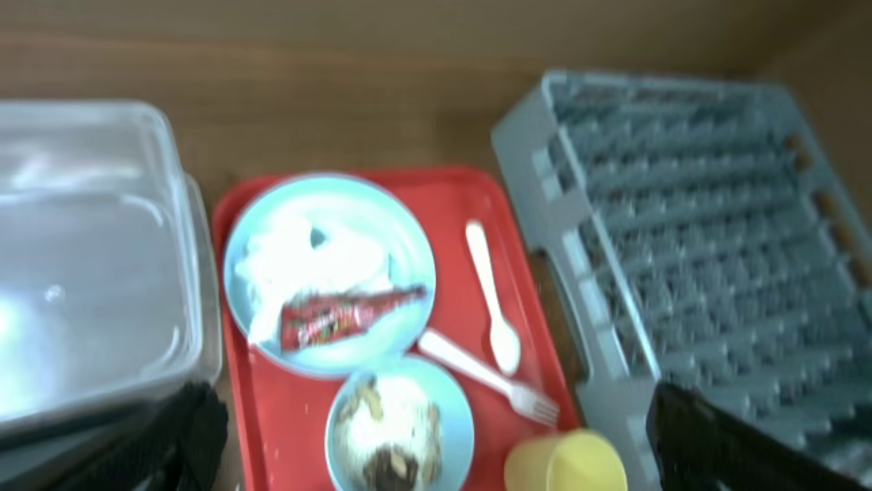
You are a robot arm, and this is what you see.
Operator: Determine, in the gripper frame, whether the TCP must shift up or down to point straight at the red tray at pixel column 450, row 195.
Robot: down
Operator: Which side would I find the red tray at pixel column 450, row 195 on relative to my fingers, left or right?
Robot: right
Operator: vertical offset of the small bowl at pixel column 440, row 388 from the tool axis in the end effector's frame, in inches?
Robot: 8 down
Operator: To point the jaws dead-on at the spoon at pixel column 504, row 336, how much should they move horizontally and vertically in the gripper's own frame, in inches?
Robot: 3 right and 8 down
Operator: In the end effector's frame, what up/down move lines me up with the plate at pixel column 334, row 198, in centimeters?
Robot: 7 down
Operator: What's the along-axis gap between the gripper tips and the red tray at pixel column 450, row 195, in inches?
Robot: 15
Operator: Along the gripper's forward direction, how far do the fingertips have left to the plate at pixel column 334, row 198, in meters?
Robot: 0.33
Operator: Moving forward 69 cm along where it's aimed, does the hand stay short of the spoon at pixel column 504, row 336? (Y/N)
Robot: N
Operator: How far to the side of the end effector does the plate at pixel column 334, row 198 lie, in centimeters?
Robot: 10 left
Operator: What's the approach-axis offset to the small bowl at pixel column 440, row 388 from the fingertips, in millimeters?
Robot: 223
